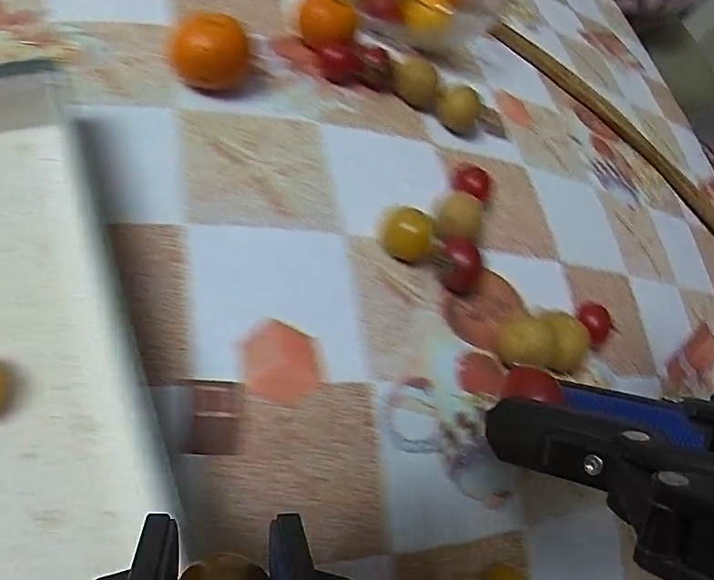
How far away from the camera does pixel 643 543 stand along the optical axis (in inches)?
3.49

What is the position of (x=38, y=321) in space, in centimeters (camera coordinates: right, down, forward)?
(-10.3, 0.8, 16.3)

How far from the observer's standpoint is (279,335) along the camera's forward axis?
203 mm

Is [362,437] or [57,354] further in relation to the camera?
[362,437]

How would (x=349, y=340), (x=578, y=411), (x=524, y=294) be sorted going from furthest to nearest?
(x=524, y=294), (x=349, y=340), (x=578, y=411)

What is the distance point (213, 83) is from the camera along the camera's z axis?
23.5cm

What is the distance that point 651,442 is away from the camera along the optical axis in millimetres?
116

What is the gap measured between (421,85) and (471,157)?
0.156 ft

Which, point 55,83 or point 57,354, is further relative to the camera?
point 55,83

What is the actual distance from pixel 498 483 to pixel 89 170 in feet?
0.678

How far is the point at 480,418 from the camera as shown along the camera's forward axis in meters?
0.226

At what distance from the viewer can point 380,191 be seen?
258 mm

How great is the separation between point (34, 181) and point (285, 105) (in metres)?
0.124

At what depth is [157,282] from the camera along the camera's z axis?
0.627 feet

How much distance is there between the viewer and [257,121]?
0.812ft

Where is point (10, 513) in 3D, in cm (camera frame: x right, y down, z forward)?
(-10.0, 6.4, 13.2)

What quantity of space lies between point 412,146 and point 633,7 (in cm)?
66.2

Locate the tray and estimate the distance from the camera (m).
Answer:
(6, 265), 0.166 m
